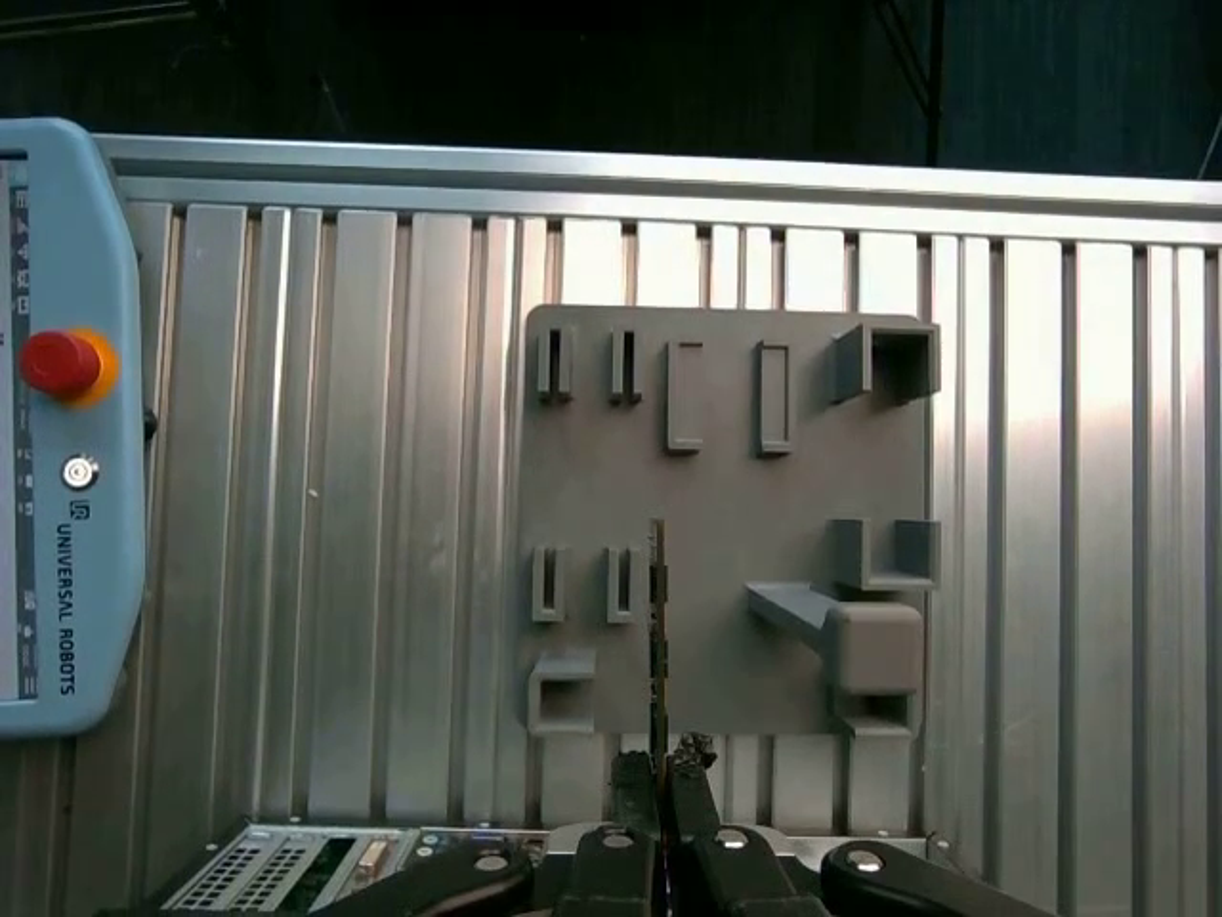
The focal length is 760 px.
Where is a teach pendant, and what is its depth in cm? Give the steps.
Location: (60, 419)
Opposite edges: (73, 123), (73, 732)
Size in pixels = 732 - 123 = 609 px
Physical size: about 28.6 cm
Depth = focal length * physical size / size in pixels = 760 * 28.6 / 609 = 35.7 cm
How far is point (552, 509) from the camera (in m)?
0.382
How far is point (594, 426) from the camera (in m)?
0.384
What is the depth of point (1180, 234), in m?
0.405
